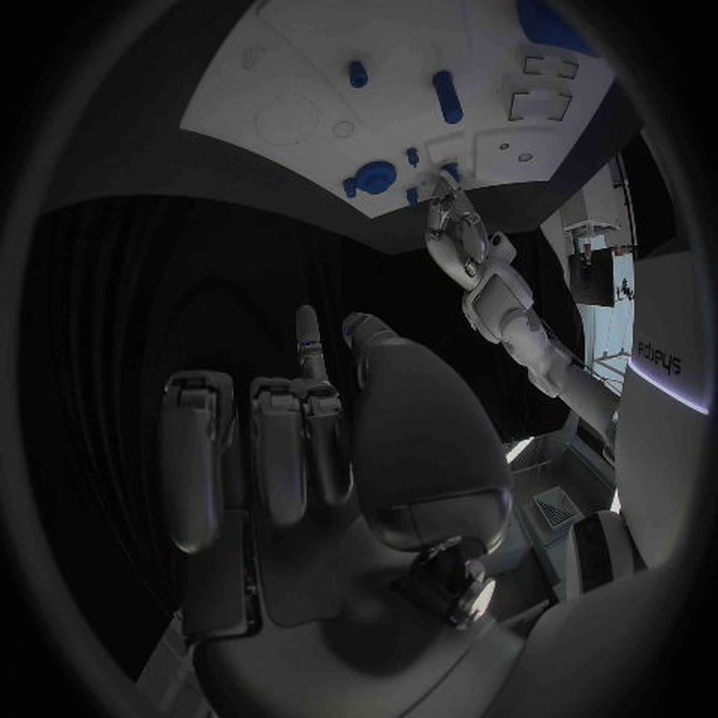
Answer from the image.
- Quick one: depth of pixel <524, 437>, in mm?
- Approx. 1067 millimeters
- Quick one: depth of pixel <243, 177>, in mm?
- Approx. 201 millimeters
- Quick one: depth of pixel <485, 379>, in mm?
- Approx. 1003 millimeters
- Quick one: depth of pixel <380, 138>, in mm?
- Approx. 183 millimeters
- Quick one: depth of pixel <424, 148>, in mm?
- Approx. 201 millimeters
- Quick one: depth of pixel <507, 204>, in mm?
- Approx. 339 millimeters
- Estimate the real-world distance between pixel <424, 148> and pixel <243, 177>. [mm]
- Approx. 240 millimeters
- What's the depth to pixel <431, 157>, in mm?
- Approx. 209 millimeters
